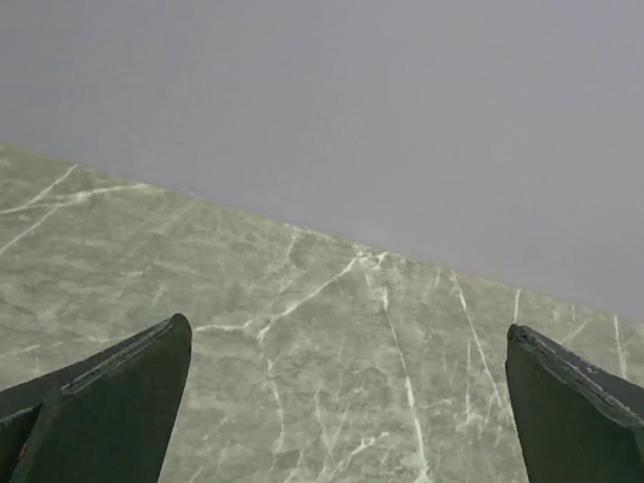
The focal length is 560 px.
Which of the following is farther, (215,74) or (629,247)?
(629,247)

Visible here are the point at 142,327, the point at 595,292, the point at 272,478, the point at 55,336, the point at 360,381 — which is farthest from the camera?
the point at 595,292

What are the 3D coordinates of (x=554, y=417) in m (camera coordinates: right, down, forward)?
(0.046, 0.035, 0.105)

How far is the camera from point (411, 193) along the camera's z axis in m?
0.58

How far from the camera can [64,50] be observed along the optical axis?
49.6cm

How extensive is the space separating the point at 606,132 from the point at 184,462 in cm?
47.4

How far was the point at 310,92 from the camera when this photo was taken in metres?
0.51

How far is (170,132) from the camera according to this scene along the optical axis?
21.42 inches

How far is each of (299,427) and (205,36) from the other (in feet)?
1.09

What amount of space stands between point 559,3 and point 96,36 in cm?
38.5

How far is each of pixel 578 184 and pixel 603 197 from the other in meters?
0.04

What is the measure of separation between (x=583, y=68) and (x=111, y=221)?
1.477ft

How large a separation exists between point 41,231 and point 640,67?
1.784ft

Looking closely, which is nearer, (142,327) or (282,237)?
(142,327)

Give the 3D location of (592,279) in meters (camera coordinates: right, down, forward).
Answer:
(0.333, 0.047, 0.655)

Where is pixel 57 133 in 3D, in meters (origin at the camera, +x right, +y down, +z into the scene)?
(-0.250, -0.101, 0.549)

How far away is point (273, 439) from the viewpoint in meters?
0.42

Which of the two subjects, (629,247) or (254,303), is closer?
(254,303)

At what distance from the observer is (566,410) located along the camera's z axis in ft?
0.32

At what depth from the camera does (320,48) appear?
483 mm

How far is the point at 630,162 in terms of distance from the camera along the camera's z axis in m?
0.54

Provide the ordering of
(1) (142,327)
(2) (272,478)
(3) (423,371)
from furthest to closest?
1. (3) (423,371)
2. (1) (142,327)
3. (2) (272,478)

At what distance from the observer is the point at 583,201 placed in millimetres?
579
